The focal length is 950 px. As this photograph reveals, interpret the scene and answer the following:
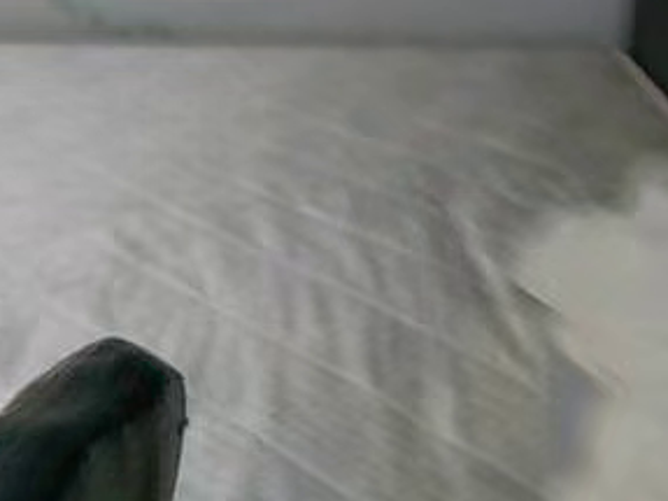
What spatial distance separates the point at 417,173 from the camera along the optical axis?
1.076 meters

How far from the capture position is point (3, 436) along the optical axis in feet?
0.250

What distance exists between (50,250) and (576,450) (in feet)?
1.934

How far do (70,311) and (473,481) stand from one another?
39.0 cm

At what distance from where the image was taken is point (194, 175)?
107.7 cm

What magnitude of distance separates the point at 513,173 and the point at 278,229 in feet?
0.948

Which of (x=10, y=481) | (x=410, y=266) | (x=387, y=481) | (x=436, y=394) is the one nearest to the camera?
(x=10, y=481)

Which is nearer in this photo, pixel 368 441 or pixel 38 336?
pixel 368 441

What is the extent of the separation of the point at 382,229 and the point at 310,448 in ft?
1.113

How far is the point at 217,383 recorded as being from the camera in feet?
2.427

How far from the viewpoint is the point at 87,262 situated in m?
0.910

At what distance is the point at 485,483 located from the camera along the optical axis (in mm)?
634

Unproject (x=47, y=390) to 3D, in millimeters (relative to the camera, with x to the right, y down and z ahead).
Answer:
(-26, 13, 87)

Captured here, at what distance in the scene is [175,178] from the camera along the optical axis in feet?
3.515

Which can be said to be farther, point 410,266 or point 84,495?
point 410,266

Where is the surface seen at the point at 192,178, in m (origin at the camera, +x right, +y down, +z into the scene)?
(-0.154, -0.076, 1.071)

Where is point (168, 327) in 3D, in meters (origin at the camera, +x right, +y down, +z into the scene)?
(-0.138, 0.066, 0.808)

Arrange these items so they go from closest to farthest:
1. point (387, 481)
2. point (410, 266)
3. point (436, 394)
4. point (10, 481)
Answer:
point (10, 481) → point (387, 481) → point (436, 394) → point (410, 266)

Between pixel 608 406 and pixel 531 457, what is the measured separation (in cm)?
15.9

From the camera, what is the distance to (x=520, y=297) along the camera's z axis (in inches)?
33.27

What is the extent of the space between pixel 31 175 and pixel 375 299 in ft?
1.491

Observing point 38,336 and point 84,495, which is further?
point 38,336

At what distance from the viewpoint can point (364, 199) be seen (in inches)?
40.09
